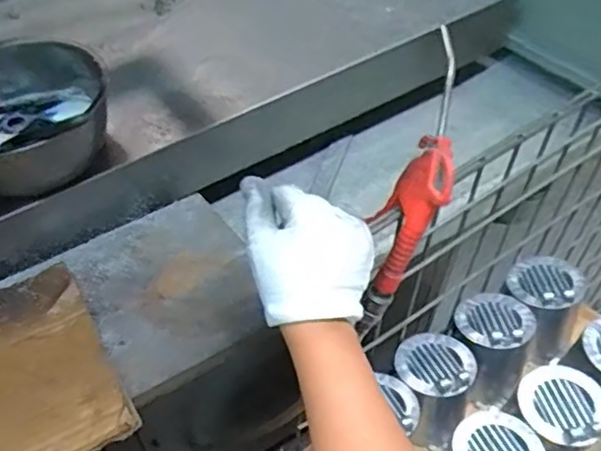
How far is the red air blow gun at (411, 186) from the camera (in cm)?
46.8
